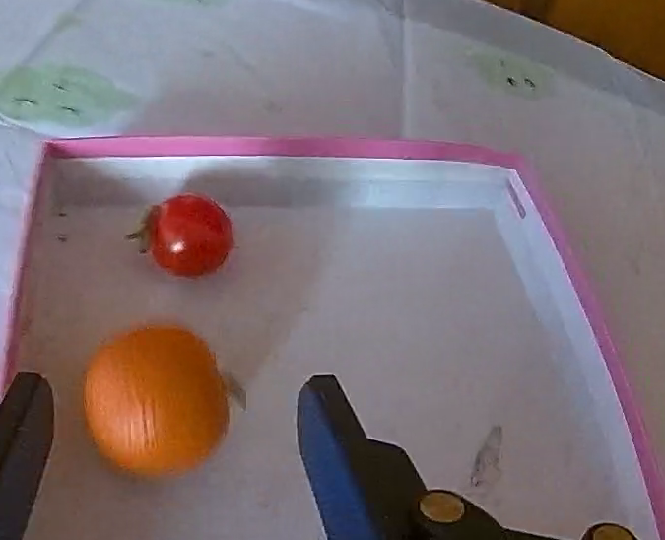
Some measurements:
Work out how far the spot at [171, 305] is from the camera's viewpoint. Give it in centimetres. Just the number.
18.8
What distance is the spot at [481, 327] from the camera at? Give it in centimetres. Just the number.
21.7
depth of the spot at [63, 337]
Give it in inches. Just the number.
6.7
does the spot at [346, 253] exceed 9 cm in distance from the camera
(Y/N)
Y
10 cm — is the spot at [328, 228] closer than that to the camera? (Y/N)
N
